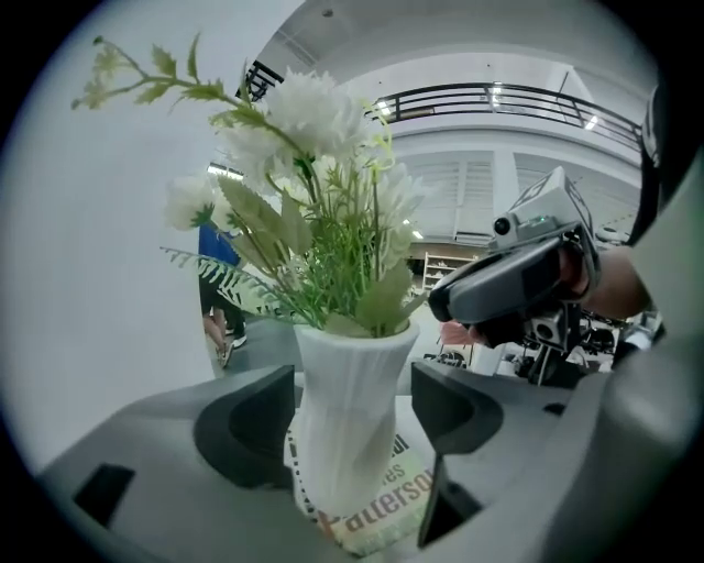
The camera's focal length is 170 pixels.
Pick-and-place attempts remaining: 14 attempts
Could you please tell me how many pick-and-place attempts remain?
There are 14 attempts remaining.

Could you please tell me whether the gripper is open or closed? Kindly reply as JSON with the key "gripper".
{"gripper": "open"}

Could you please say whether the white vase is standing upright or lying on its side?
The white vase is standing upright.

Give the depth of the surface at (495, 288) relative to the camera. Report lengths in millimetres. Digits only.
74

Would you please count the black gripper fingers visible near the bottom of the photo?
Two fingers

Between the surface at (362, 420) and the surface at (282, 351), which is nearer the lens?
surface at (362, 420)

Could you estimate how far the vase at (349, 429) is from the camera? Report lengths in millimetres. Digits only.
88

